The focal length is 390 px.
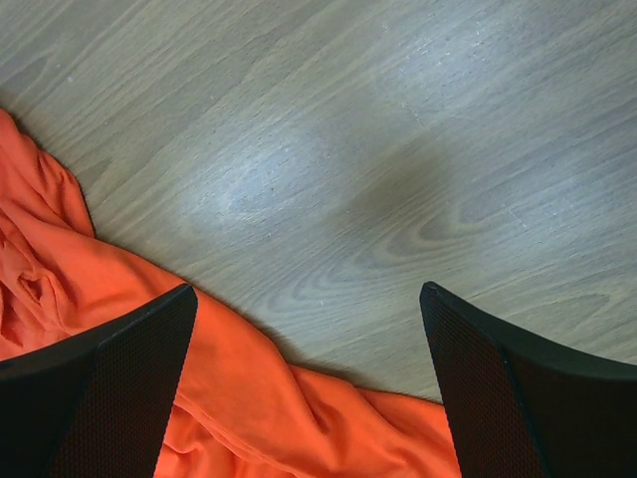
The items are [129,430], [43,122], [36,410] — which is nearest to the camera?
[36,410]

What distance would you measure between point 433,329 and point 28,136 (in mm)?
277

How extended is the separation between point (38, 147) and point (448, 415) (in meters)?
0.297

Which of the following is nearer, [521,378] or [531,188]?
[521,378]

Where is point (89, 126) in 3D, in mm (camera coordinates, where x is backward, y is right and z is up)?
(-251, -151, 74)

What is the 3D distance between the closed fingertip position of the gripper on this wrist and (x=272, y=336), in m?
0.124

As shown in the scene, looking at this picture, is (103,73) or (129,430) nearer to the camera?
(129,430)

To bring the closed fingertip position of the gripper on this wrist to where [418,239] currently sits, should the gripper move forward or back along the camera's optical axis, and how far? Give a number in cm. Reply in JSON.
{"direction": "forward", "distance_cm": 7.4}

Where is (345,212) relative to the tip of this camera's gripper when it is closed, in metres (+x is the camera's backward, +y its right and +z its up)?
(-0.079, 0.020, 0.036)

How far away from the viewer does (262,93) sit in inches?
8.70

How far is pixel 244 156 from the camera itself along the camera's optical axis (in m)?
0.233

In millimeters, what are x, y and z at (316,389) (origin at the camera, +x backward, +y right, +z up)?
(-252, -3, -96)

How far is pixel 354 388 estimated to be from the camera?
249 mm

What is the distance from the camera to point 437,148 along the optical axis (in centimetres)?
20.8

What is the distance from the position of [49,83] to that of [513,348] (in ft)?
0.983

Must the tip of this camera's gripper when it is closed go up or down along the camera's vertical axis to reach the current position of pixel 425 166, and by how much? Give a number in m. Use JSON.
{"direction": "up", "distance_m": 0.060}

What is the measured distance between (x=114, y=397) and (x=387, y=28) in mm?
199

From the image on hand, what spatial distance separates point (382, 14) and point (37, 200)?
9.51 inches

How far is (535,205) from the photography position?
0.205m

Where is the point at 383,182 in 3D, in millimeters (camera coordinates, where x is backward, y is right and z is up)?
(-219, 35, 33)

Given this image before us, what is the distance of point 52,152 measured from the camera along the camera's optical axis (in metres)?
0.262

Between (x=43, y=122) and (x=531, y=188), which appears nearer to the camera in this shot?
(x=531, y=188)

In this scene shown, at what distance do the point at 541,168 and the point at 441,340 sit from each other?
126 millimetres

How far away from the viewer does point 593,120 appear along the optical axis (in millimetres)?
189

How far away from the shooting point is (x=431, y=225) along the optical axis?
0.720ft

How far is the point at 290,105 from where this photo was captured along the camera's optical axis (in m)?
0.219

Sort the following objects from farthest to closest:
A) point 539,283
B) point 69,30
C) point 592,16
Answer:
point 69,30 → point 539,283 → point 592,16
